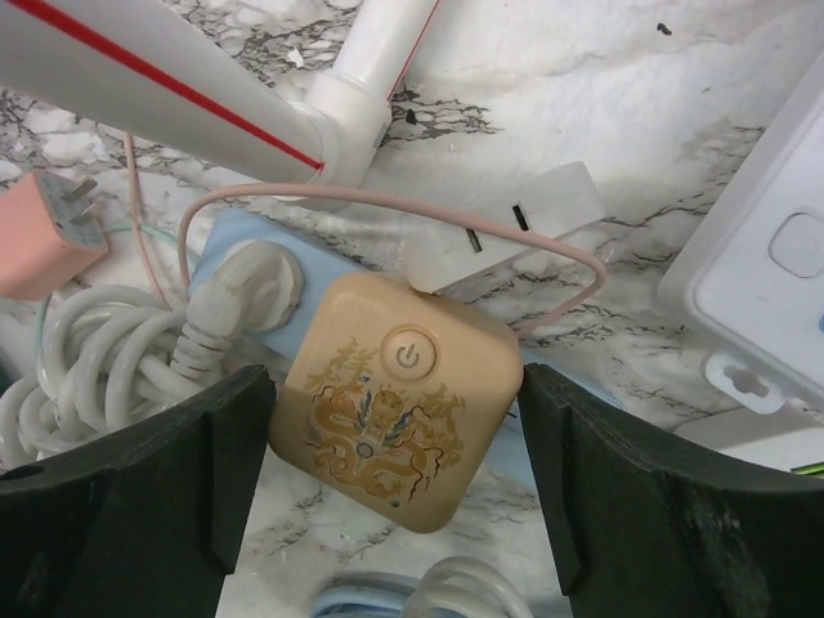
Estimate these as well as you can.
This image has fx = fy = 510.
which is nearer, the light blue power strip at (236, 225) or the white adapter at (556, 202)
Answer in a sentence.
Of the two, the light blue power strip at (236, 225) and the white adapter at (556, 202), the one nearest the camera is the white adapter.
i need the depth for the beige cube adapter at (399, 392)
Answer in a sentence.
The beige cube adapter at (399, 392) sits 12.8 cm from the camera.
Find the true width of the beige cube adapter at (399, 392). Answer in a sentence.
The span of the beige cube adapter at (399, 392) from edge to edge is 5.4 cm.
